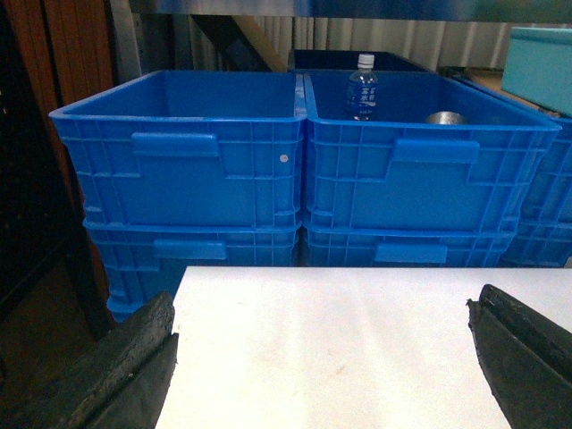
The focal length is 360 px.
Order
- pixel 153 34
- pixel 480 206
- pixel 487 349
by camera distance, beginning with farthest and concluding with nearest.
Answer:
pixel 153 34 > pixel 480 206 > pixel 487 349

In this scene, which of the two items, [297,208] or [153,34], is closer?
[297,208]

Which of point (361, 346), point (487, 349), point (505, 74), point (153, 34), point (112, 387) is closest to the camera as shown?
point (112, 387)

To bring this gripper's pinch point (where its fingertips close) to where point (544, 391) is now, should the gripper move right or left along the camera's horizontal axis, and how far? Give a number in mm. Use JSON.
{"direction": "right", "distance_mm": 46}

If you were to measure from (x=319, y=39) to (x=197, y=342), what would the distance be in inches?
71.11

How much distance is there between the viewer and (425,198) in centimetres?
49.4

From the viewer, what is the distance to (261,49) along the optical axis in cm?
129.0

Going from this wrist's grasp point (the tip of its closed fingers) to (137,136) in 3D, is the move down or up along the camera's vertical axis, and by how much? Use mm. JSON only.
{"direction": "up", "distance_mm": 126}

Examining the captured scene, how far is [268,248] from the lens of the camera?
53.0cm

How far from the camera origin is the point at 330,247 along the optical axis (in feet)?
1.756

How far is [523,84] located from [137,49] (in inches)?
27.52

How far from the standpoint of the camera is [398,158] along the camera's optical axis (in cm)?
44.9

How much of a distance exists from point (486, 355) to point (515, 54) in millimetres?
690

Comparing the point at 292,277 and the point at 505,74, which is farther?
the point at 505,74

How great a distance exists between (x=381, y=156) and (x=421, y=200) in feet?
0.298

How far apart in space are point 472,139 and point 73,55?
0.809 meters

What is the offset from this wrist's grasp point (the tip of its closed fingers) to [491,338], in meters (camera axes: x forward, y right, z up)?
(-0.006, 0.043, -0.008)

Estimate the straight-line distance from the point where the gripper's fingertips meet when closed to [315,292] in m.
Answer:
0.391

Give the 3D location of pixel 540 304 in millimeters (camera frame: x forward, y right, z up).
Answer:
(474, 326, -109)

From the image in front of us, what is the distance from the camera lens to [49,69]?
0.795m

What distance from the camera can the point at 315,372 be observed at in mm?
376

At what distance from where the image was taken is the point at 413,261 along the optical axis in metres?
0.529

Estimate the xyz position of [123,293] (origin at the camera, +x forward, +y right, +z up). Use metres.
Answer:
(0.577, -0.272, -0.114)

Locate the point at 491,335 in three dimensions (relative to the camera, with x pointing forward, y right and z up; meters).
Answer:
(0.094, 0.052, -0.030)

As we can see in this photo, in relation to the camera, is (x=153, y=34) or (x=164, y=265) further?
(x=153, y=34)

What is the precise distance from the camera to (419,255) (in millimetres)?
526
